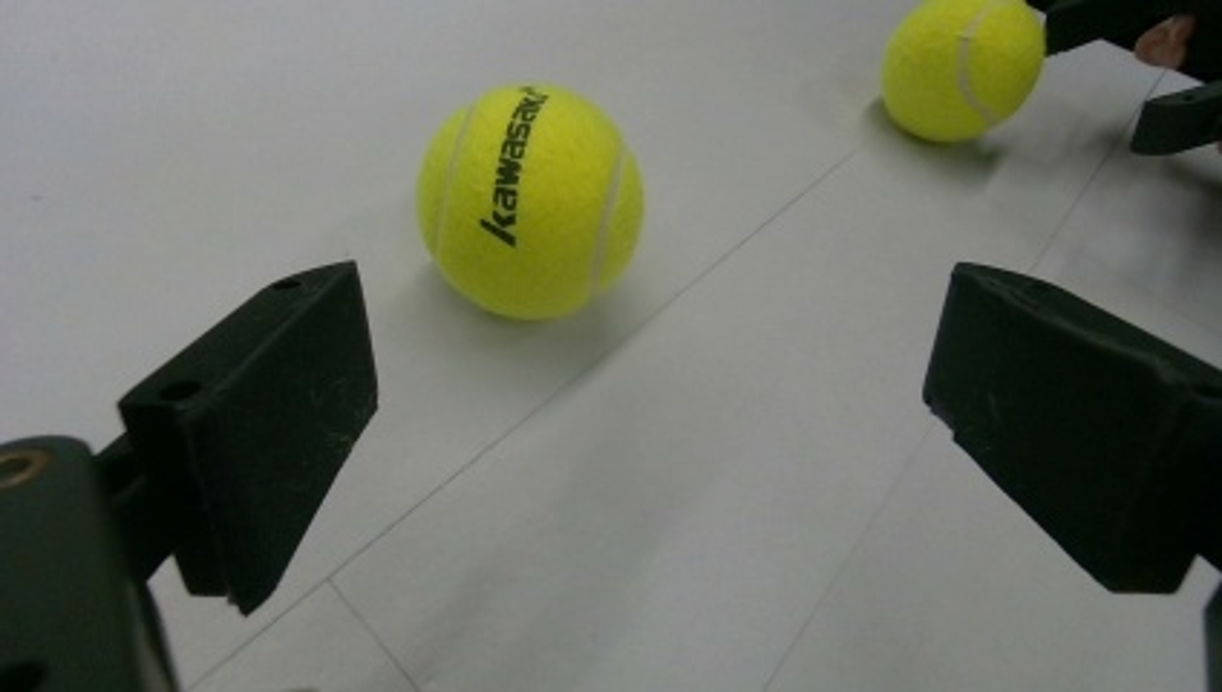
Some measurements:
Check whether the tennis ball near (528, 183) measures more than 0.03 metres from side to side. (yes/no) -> Yes
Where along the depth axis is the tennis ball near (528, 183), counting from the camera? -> 0.154 metres
